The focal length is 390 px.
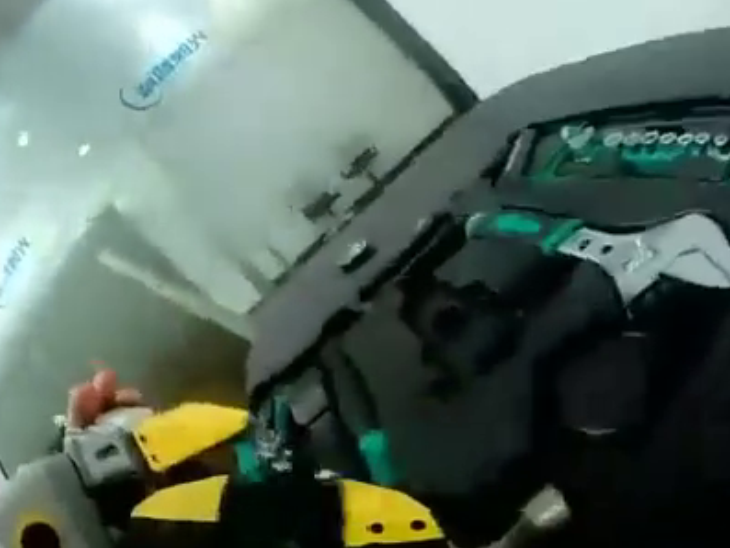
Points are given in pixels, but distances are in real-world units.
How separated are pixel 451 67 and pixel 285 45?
1.249 feet

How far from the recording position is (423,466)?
0.143m

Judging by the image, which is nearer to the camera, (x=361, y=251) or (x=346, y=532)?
(x=346, y=532)

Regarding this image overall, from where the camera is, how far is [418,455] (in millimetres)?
150

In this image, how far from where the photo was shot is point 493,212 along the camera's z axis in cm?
27.6

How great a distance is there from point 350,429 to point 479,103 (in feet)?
2.637

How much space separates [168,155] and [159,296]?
0.327 meters

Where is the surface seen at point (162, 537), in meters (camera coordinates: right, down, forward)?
(-0.042, 0.058, 0.062)

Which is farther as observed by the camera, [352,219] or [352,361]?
[352,219]

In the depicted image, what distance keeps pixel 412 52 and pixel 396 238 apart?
1.989 feet

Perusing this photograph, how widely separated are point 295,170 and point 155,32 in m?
0.482

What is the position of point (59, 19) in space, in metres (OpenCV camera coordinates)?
(-0.707, -0.679, 0.591)

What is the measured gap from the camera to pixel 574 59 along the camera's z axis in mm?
513

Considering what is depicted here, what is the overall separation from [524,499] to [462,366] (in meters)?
0.080

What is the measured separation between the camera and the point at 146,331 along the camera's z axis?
804 mm

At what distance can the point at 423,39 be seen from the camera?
0.786 metres

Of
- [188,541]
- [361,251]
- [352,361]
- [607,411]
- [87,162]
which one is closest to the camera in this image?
[188,541]

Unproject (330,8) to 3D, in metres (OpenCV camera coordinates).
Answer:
(-0.049, -0.635, 0.772)

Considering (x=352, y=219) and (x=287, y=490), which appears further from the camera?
(x=352, y=219)

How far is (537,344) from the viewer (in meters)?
0.152

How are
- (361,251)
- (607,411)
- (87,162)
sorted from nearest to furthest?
(607,411)
(361,251)
(87,162)

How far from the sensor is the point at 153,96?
0.712m

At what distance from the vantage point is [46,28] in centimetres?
58.4
